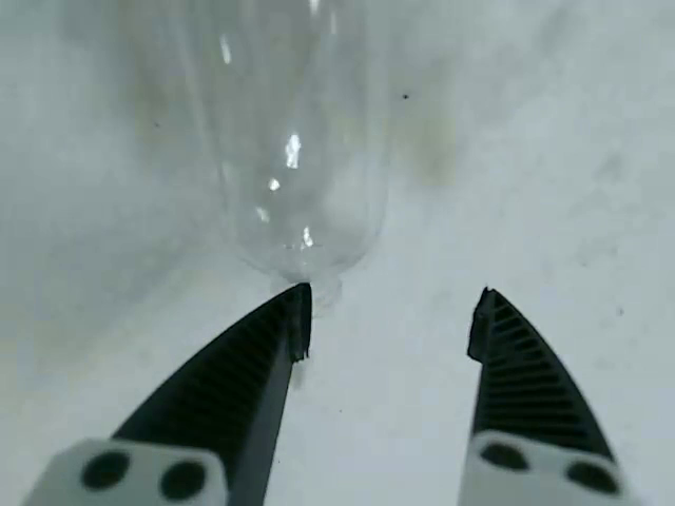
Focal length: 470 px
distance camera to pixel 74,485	0.07 meters.
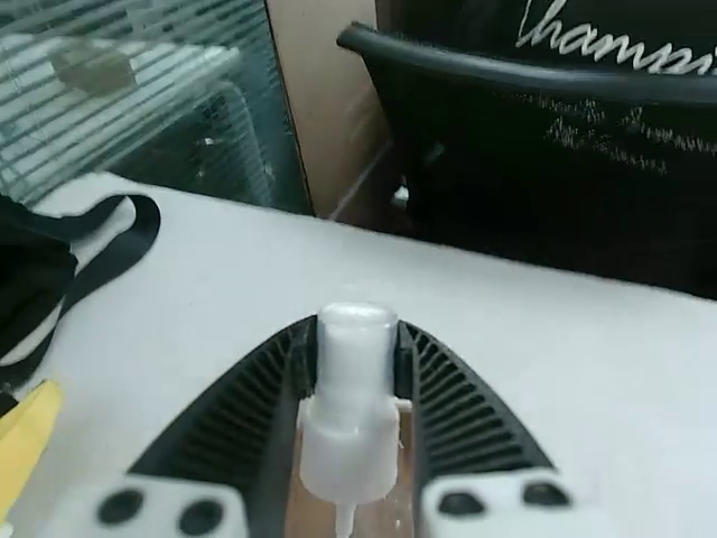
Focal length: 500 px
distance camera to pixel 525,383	0.45 meters.
